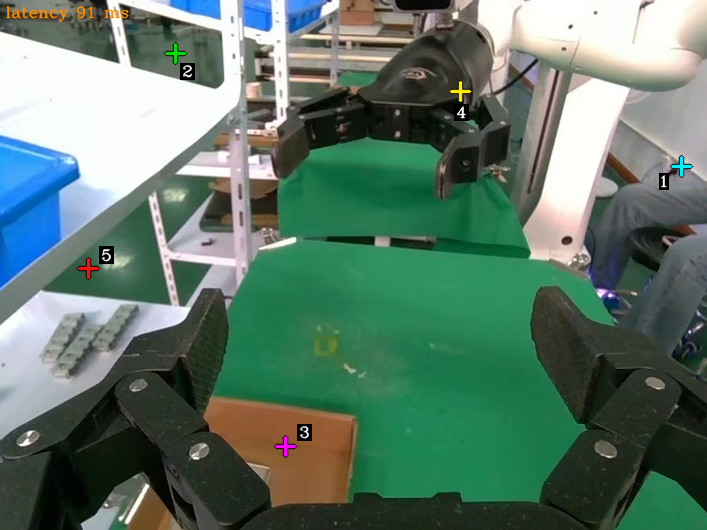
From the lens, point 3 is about 0.53 m away.
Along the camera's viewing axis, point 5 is 2.24 m out.
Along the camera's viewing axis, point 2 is 4.47 m out.
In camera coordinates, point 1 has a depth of 2.88 m.
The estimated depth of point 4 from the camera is 0.33 m.
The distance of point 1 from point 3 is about 3.20 m.
